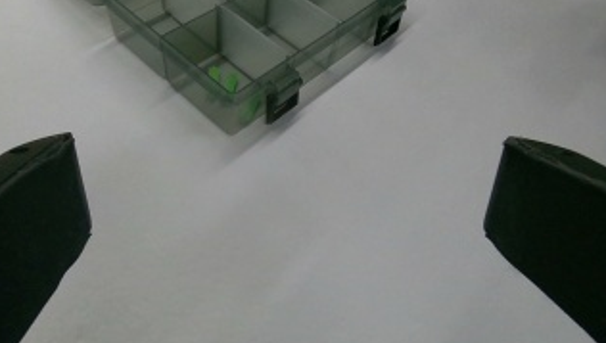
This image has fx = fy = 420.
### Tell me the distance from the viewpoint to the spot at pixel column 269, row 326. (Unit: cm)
I'd say 20.0cm.

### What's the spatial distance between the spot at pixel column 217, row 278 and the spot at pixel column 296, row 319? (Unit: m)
Around 0.044m.

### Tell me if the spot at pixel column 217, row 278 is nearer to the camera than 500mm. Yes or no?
yes

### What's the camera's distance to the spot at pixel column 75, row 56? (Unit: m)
About 0.279m from the camera.

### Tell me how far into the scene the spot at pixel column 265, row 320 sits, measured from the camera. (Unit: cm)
Estimated at 20.1cm.

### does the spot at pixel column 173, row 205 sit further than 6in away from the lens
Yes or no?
yes

